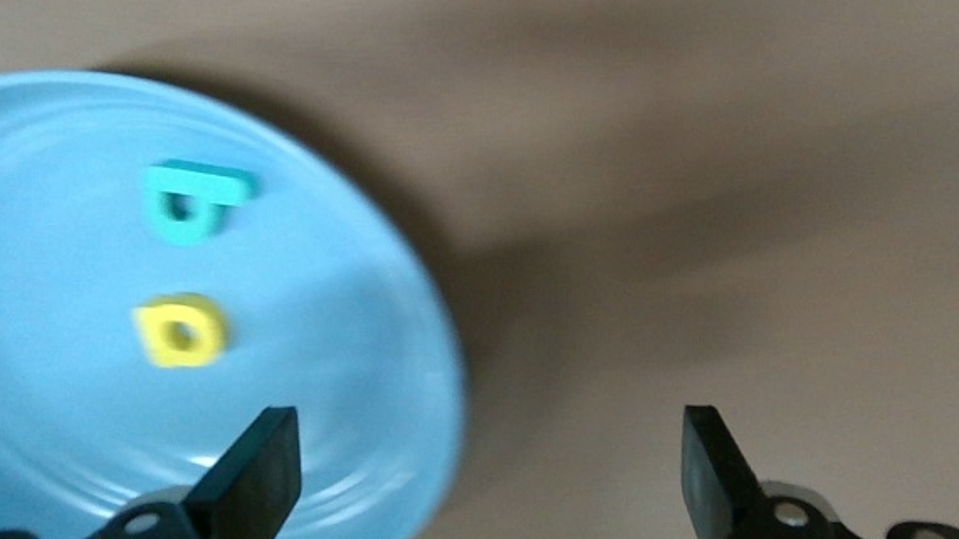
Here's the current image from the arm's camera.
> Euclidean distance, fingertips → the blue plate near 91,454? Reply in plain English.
About 0.165 meters straight-line.
